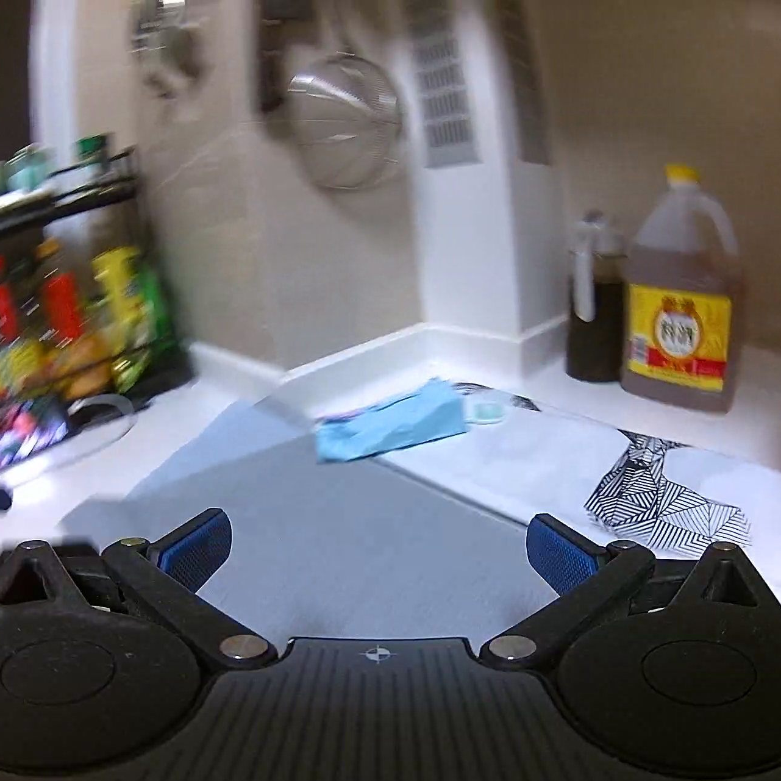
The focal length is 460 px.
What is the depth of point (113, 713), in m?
0.04
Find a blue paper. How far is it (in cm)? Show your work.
Position in the image: (430, 414)
Edge pixels: (315, 439), (462, 402)
Span in pixels = sqrt((462 - 315)^2 + (439 - 402)^2) = 152 px
True span ≈ 14.0 cm
Distance from the camera = focal length * true span / span in pixels = 460 * 14.0 / 152 = 42.4 cm
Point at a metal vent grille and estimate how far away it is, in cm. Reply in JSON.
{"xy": [450, 136], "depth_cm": 48.1}
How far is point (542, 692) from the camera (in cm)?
4.7
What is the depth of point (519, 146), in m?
0.46
